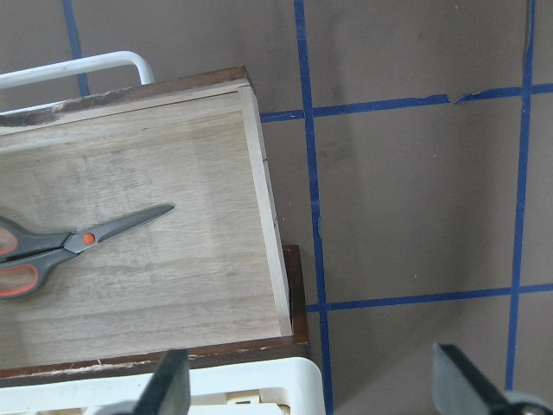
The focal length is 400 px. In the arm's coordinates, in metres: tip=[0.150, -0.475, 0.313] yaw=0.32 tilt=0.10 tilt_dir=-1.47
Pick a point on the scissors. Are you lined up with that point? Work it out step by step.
Scissors: pixel (29, 254)
Where the gripper would land: (295, 205)
Gap right in the picture ≈ -0.238 m
Gap up in the picture ≈ -0.016 m
Picture right, in the arm's axes = (cos(yaw), sin(yaw)) = (cos(0.32), sin(0.32)) = (0.949, 0.315)
Picture up, in the arm's axes = (-sin(yaw), cos(yaw)) = (-0.315, 0.949)
Move = gap right * picture right + gap up * picture up = -0.238 * (0.949, 0.315) + (-0.016) * (-0.315, 0.949) = (-0.221, -0.090) m
Target = tip + move = (0.150, -0.475) + (-0.221, -0.090) = (-0.071, -0.565) m
Length of the move = sqrt((-0.221)^2 + (-0.090)^2) = 0.239 m
Lined up (within 0.02 m)? 0.239 >= 0.02, so no
